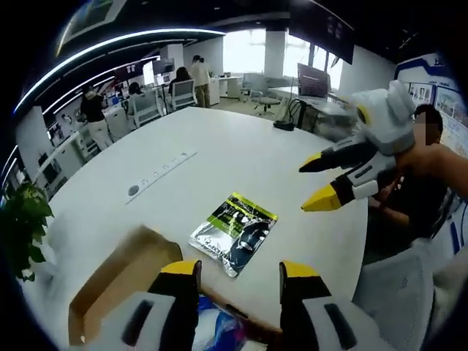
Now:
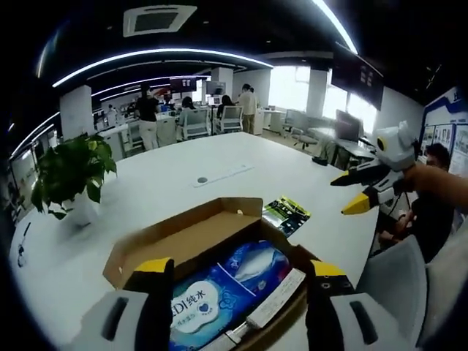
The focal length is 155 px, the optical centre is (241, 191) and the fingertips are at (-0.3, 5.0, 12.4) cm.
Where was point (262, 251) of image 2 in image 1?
[201, 317]
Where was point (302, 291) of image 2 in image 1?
out of view
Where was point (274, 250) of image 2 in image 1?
[218, 312]
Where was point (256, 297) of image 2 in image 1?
out of view
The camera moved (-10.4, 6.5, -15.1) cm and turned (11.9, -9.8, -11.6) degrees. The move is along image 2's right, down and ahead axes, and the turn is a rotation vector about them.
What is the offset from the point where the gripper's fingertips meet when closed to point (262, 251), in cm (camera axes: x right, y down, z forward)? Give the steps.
Same point in image 1: (201, 317)
Lens distortion: too large to triangulate
Depth by eye ~ 26.8 cm
Right of the camera ~ 3.9 cm
Down from the camera ~ 11.2 cm
Offset = (right, down, depth) - fingertips = (3.9, 11.2, 26.8) - (-0.3, 5.0, 12.4) = (4.2, 6.2, 14.4) cm
Between the fingers? no
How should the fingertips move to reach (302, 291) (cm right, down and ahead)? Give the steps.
Same point in image 1: out of view, so can't triangulate
Depth by eye ~ 18.8 cm
Right of the camera ~ 9.4 cm
Down from the camera ~ 15.5 cm
Offset = (right, down, depth) - fingertips = (9.4, 15.5, 18.8) - (-0.3, 5.0, 12.4) = (9.7, 10.5, 6.4) cm
Between the fingers? no
